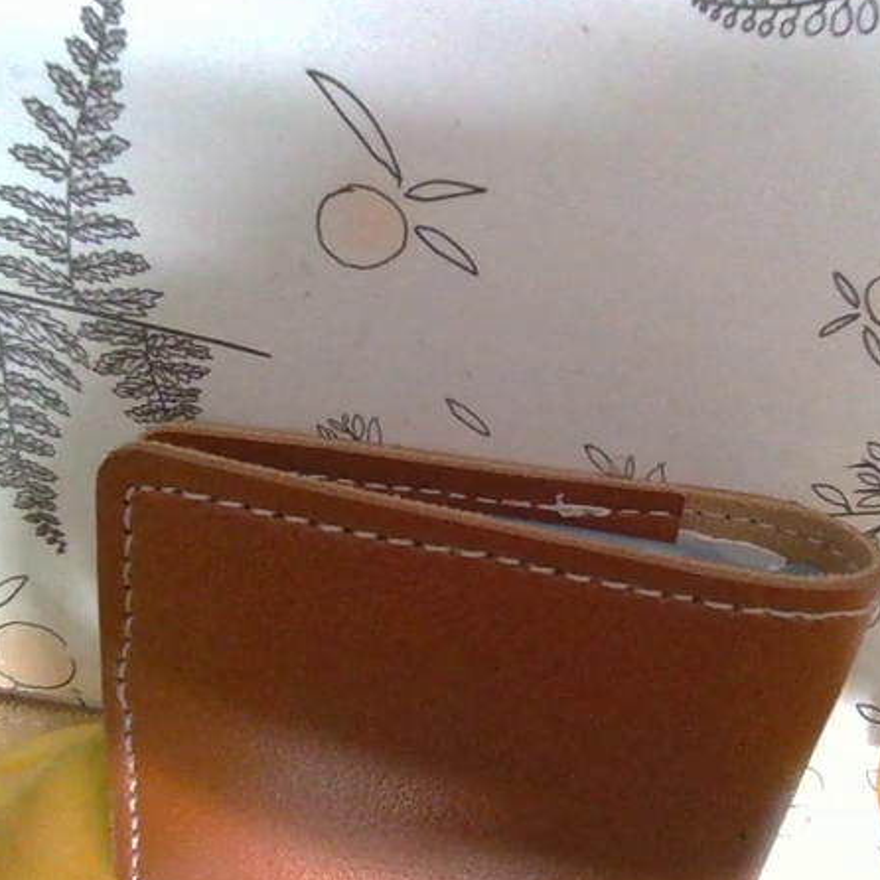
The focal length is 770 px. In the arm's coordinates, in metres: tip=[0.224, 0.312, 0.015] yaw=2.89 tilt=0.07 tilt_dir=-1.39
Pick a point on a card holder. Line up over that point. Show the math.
Card holder: at (476, 681)
Spot straight below the gripper: (510, 754)
Gap right in the picture ≈ -0.003 m
Gap up in the picture ≈ 0.022 m
Picture right, in the arm's axes = (cos(yaw), sin(yaw)) = (cos(2.89), sin(2.89)) = (-0.969, 0.249)
Picture up, in the arm's axes = (-sin(yaw), cos(yaw)) = (-0.249, -0.969)
Move = gap right × picture right + gap up × picture up = -0.003 × (-0.969, 0.249) + 0.022 × (-0.249, -0.969) = (-0.003, -0.022) m
Target = tip + move = (0.224, 0.312) + (-0.003, -0.022) = (0.221, 0.290) m
Length of the move = √((-0.003)² + (-0.022)²) = 0.022 m
Lined up already (within 0.02 m)? 0.022 ≥ 0.02, so no
